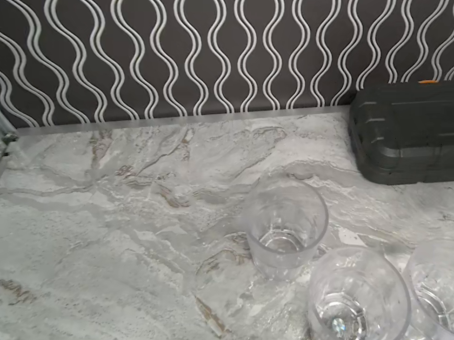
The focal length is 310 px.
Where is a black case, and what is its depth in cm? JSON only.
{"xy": [449, 130], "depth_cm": 40.9}
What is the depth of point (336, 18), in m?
0.46
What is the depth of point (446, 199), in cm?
42.9
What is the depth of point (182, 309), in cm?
33.6
